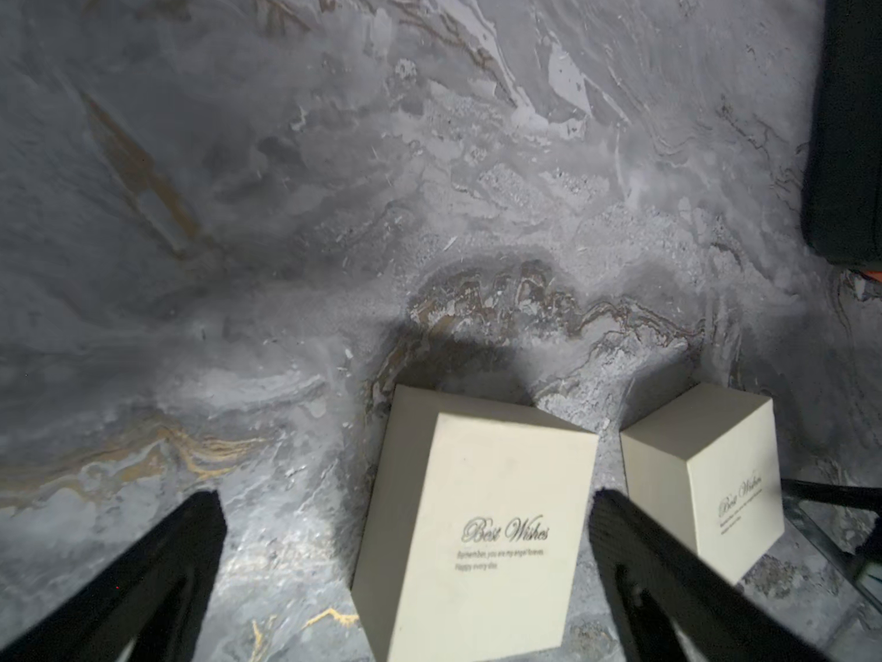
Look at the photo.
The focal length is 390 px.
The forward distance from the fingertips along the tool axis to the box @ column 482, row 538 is 0.023 m.
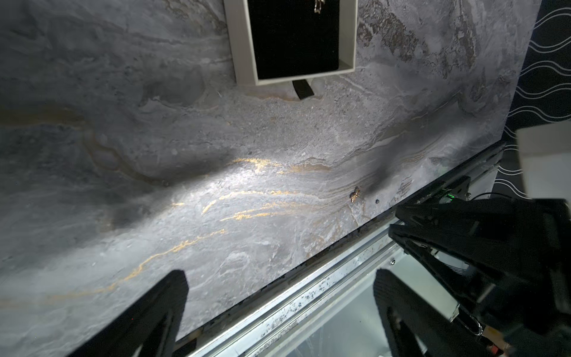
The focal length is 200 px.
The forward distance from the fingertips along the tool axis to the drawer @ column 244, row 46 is 0.057 m.
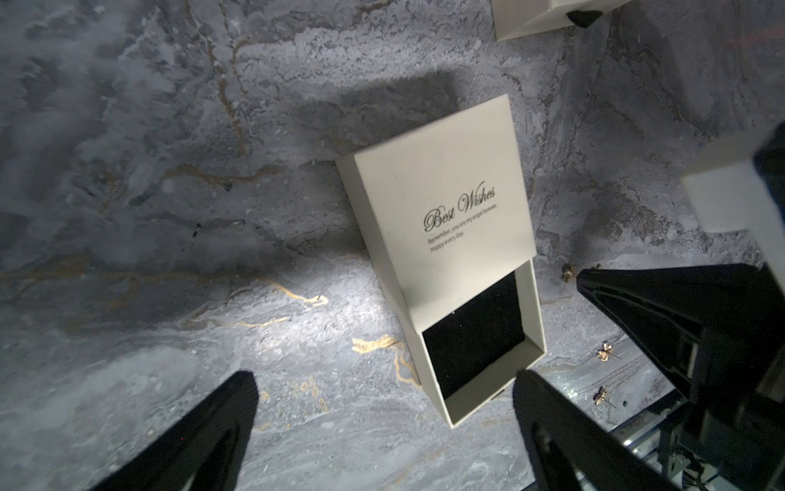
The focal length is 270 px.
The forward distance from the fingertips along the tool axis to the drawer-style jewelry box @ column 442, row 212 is 0.049 m.
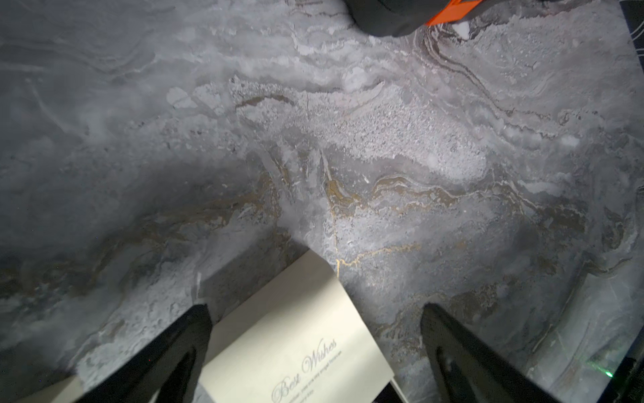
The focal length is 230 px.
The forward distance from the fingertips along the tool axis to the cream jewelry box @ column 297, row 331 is 0.011 m.
